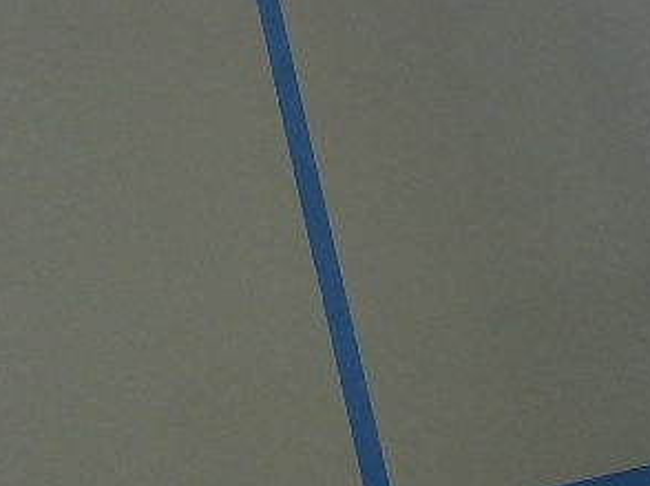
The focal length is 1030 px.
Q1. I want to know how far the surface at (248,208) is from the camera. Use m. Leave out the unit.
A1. 0.443

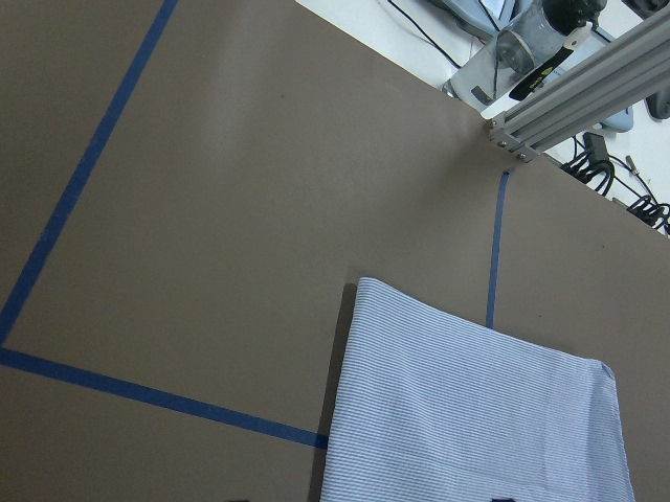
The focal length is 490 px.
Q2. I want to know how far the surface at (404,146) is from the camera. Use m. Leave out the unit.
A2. 0.517

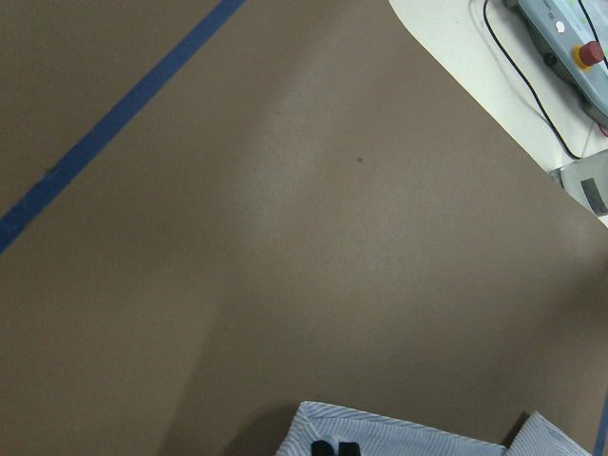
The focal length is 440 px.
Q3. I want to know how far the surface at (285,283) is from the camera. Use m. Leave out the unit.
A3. 0.247

